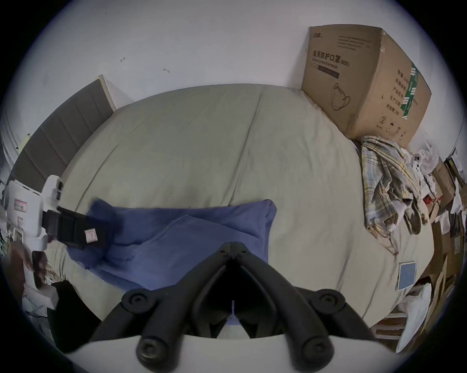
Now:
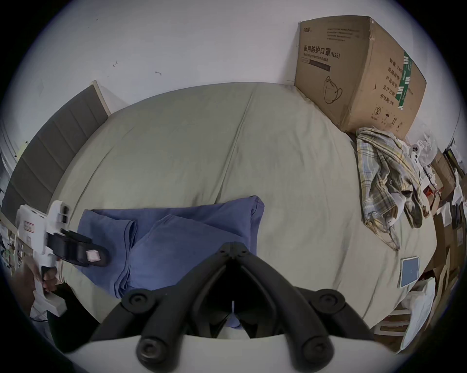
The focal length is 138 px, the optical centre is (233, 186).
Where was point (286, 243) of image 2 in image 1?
[295, 245]
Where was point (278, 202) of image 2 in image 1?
[288, 206]
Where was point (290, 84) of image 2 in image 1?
[297, 88]
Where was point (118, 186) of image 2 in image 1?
[125, 183]
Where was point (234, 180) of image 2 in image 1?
[246, 183]
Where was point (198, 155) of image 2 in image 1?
[210, 155]
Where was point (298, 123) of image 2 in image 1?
[306, 129]
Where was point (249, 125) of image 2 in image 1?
[259, 128]
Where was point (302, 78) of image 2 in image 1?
[310, 83]
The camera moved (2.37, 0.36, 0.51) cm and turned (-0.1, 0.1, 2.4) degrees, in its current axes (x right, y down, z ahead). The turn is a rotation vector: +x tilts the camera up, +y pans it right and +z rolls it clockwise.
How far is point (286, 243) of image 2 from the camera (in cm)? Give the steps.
Match in image 1: (295, 245)
Lens distortion: too large to triangulate
Depth by eye ≈ 20.0 cm
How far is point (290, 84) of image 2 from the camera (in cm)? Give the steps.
Match in image 1: (297, 88)
Lens distortion: too large to triangulate
Depth by eye ≈ 74.6 cm
